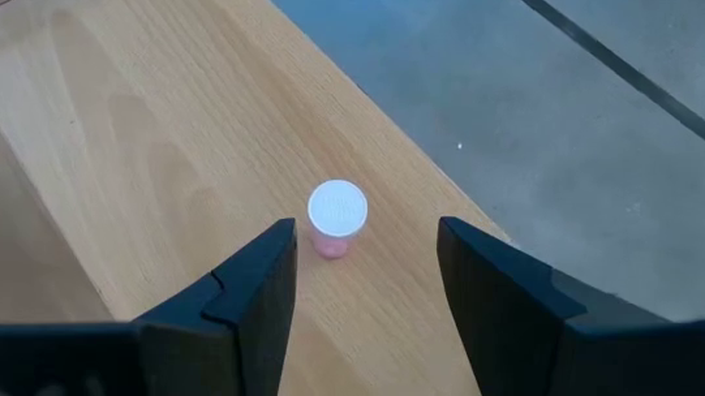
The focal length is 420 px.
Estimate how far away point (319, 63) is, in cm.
28.9
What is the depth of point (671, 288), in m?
1.207
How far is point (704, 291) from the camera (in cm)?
120.9
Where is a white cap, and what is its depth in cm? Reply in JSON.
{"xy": [339, 199], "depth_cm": 18.6}
